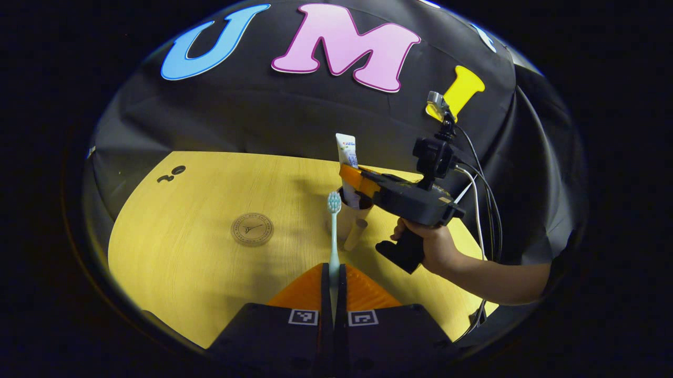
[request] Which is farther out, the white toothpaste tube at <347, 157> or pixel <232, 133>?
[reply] Pixel <232, 133>, it's more distant.
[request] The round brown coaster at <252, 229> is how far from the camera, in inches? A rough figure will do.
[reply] That's 12 in.
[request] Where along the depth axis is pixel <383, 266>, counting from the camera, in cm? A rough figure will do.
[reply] About 28 cm.
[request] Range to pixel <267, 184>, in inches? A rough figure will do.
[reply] It's 16 in away.
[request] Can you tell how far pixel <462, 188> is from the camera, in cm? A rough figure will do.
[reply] That's 76 cm.
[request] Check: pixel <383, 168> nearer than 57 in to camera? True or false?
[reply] True.
